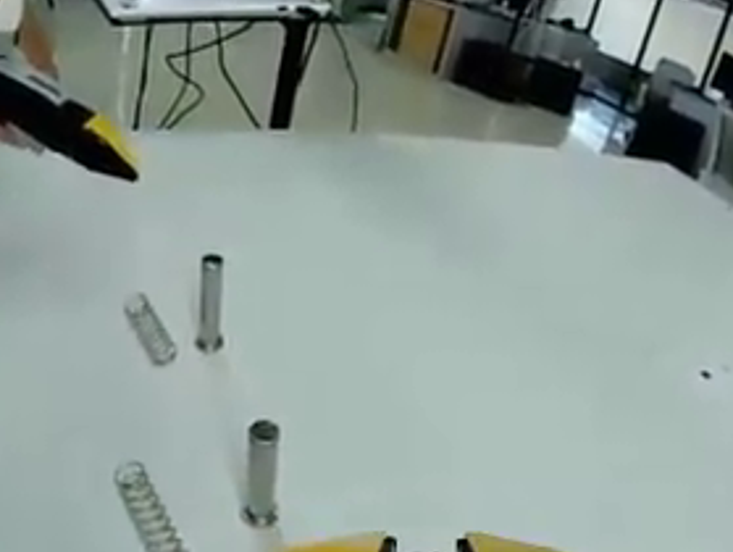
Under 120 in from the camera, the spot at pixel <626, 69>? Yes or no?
no
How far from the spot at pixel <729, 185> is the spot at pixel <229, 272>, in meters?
approximately 2.331 m
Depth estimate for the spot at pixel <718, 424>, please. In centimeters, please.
approximately 35.1 cm
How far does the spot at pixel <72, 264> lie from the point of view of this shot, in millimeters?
approximately 361 mm
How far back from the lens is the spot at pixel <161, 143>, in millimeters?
approximately 584 mm
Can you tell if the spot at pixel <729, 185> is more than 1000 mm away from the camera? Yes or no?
yes
